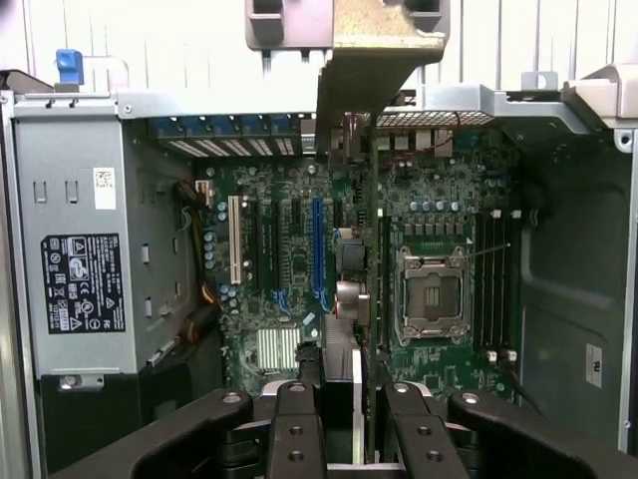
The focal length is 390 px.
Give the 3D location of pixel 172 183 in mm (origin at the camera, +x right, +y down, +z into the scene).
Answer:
(-123, -52, 332)

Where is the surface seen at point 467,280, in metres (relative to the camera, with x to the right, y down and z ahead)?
(0.152, 0.037, 0.400)

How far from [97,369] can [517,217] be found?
0.38 metres

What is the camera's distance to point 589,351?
302 millimetres

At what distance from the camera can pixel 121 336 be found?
253 mm

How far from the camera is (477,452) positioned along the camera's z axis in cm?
9.7

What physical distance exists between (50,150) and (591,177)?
375 millimetres

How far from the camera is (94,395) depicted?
10.07 inches

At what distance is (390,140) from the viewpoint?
0.38 meters

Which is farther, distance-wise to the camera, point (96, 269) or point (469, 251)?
point (469, 251)

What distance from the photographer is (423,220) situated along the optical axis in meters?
0.40

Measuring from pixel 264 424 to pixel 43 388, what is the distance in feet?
0.77

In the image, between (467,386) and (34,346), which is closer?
(34,346)

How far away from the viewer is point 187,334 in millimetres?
329

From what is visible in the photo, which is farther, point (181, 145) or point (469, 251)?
point (469, 251)

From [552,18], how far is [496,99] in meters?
0.24

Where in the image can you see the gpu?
(349, 330)

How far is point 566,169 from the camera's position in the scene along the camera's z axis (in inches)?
12.75
